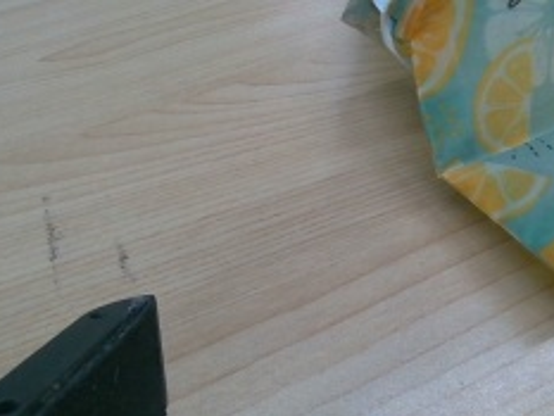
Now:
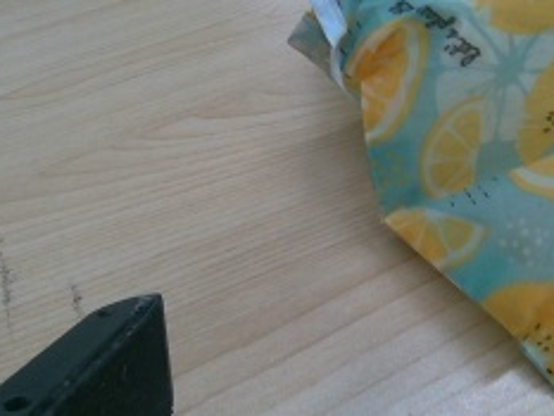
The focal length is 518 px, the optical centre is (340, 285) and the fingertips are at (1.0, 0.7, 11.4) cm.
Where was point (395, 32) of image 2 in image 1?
out of view
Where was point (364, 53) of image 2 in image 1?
[413, 10]
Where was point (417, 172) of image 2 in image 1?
[471, 121]
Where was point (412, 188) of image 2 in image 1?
[468, 140]
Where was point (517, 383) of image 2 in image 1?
out of view
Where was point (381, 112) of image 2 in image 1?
[432, 66]
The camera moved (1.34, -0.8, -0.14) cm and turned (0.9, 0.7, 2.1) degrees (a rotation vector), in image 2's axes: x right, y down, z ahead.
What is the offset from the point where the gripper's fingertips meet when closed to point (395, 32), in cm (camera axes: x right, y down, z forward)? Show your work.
In image 1: out of view, so can't triangulate
Depth by eye ≈ 15.1 cm
Right of the camera = (x − centre x) × depth / focal length = (395 − 340) × 15.1 / 518 = 1.6 cm
Down from the camera = (y − centre y) × depth / focal length = (32 − 285) × 15.1 / 518 = -7.4 cm
From the fingertips = (right, down, depth) − fingertips = (1.6, -7.4, 15.1) − (1.0, 0.7, 11.4) = (0.6, -8.1, 3.7) cm
If I closed now, would that point be between the fingertips? no
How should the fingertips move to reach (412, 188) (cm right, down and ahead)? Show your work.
In image 1: (468, 140)
Lens distortion: small
Corrected for the turn = (468, 140) rotated by (-0.9, -0.7, -2.1) degrees = (456, 145)
Disparity in x = 456 − 412 = 44 px
Pixels from centre = 456 − 340 = 116 px
Depth = (focal length × move right − pixels from centre × move ahead) / disparity = (518 × 1.34 − 116 × (-0.14)) / 44 = (694.12 − (-16.24)) / 44 = 710.36 / 44 = 16.1 cm
Right of the camera = (x − centre x) × depth / focal length = (412 − 340) × 16.1 / 518 = 2.2 cm
Down from the camera = (y − centre y) × depth / focal length = (188 − 285) × 16.1 / 518 = -3.0 cm
From the fingertips = (right, down, depth) − fingertips = (2.2, -3.0, 16.1) − (1.0, 0.7, 11.4) = (1.2, -3.7, 4.7) cm
If I closed now, would that point be between the fingertips? no
